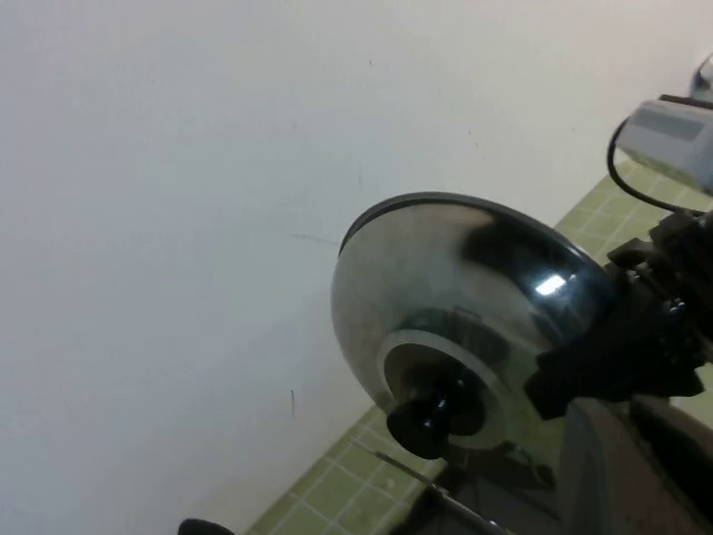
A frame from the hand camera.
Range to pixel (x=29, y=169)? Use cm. Roughly 39.6 centimeters
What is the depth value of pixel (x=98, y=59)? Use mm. Roughly 403 millimeters
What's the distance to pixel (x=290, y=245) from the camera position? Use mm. Roughly 557 millimeters
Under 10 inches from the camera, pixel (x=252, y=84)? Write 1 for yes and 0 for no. 0
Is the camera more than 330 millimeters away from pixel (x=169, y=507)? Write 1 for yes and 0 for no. 1
